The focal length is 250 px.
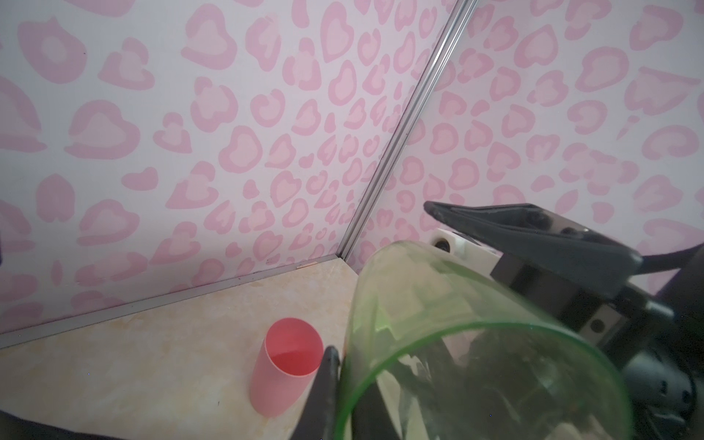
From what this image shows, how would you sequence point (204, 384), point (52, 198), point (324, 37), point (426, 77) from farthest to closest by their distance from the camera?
1. point (426, 77)
2. point (324, 37)
3. point (204, 384)
4. point (52, 198)

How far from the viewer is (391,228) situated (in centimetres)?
71.1

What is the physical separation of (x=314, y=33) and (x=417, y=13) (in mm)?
263

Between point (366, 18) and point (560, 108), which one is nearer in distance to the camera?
point (366, 18)

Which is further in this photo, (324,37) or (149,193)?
(324,37)

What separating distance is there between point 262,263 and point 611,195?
0.702m

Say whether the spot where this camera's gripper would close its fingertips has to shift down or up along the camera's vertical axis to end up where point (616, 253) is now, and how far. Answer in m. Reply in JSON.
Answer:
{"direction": "up", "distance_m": 0.039}

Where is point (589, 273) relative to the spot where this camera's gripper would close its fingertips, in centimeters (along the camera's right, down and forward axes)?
(10.0, -3.1, 0.5)

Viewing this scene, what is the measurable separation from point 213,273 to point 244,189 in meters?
0.176

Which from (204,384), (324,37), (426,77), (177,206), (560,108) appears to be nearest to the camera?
(204,384)

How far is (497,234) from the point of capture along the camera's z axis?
0.111m

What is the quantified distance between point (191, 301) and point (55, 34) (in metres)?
0.345

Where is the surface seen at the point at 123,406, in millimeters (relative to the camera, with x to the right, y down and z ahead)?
(-245, 196, 275)

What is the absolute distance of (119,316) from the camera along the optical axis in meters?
0.354

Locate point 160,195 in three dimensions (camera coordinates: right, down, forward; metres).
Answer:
(-0.254, -0.031, 0.342)

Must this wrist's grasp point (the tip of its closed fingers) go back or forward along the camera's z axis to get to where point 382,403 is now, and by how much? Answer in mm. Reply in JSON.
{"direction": "back", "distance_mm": 28}

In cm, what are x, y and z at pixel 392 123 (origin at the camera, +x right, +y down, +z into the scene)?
(12.9, -23.2, 63.5)

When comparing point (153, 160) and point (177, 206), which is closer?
point (153, 160)

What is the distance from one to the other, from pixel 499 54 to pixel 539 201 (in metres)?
0.313

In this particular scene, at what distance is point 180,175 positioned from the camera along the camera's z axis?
0.348 m

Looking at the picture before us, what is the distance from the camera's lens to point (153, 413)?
281mm

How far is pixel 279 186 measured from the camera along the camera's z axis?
18.97 inches

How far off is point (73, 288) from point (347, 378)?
17.26 inches

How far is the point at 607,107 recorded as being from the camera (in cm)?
45.0

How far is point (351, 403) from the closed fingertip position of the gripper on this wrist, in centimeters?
2.9

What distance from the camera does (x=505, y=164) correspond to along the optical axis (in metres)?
0.545

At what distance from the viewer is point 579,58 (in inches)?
18.41
